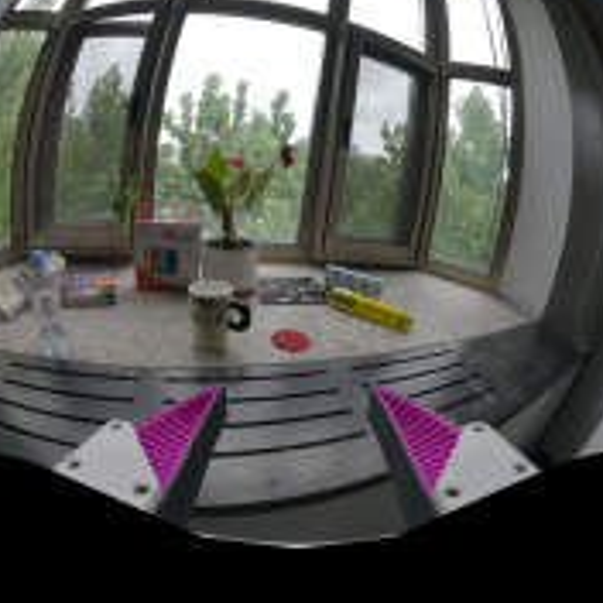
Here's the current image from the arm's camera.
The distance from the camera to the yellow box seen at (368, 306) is 85.0 cm.
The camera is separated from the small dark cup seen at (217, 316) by 57.6 cm.
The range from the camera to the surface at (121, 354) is 52.9 cm.
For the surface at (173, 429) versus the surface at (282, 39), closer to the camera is the surface at (173, 429).
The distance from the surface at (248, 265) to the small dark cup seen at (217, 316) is 30.5 cm.
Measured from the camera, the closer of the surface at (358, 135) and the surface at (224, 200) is the surface at (224, 200).
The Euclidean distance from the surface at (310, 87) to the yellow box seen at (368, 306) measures 95.1 cm.
